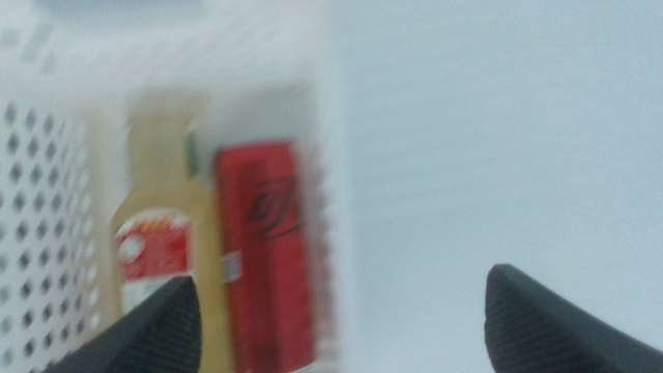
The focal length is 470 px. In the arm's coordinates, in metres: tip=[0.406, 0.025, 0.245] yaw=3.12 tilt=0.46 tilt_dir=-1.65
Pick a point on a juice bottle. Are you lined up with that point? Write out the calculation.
Juice bottle: pixel (155, 238)
Going straight down, the gripper lands at: (332, 257)
Gap right in the image ≈ -0.096 m
Gap up in the image ≈ 0.018 m
Image right, in the arm's axes = (cos(yaw), sin(yaw)) = (cos(3.12), sin(3.12)) = (-1.000, 0.022)
Image up, in the arm's axes = (-sin(yaw), cos(yaw)) = (-0.022, -1.000)
Move = gap right × image right + gap up × image up = -0.096 × (-1.000, 0.022) + 0.018 × (-0.022, -1.000) = (0.096, -0.020) m
New position = tip + move = (0.406, 0.025) + (0.096, -0.020) = (0.502, 0.005) m
Distance to move = √(0.096² + (-0.020)²) = 0.098 m
Lined up (within 0.02 m)? 0.098 ≥ 0.02, so no
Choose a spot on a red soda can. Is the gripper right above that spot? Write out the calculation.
Red soda can: pixel (263, 270)
Going straight down, the gripper lands at: (332, 257)
Gap right in the image ≈ -0.040 m
Gap up in the image ≈ -0.002 m
Image right, in the arm's axes = (cos(yaw), sin(yaw)) = (cos(3.12), sin(3.12)) = (-1.000, 0.022)
Image up, in the arm's axes = (-sin(yaw), cos(yaw)) = (-0.022, -1.000)
Move = gap right × image right + gap up × image up = -0.040 × (-1.000, 0.022) + (-0.002) × (-0.022, -1.000) = (0.040, 0.001) m
New position = tip + move = (0.406, 0.025) + (0.040, 0.001) = (0.446, 0.026) m
Distance to move = √(0.040² + 0.001²) = 0.040 m
Lined up (within 0.02 m)? 0.040 ≥ 0.02, so no
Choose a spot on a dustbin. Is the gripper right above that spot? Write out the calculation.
Dustbin: pixel (42, 207)
Going straight down, the gripper lands at: (332, 257)
Gap right in the image ≈ -0.165 m
Gap up in the image ≈ 0.037 m
Image right, in the arm's axes = (cos(yaw), sin(yaw)) = (cos(3.12), sin(3.12)) = (-1.000, 0.022)
Image up, in the arm's axes = (-sin(yaw), cos(yaw)) = (-0.022, -1.000)
Move = gap right × image right + gap up × image up = -0.165 × (-1.000, 0.022) + 0.037 × (-0.022, -1.000) = (0.164, -0.041) m
New position = tip + move = (0.406, 0.025) + (0.164, -0.041) = (0.570, -0.016) m
Distance to move = √(0.164² + (-0.041)²) = 0.169 m
Lined up (within 0.02 m)? 0.169 ≥ 0.02, so no
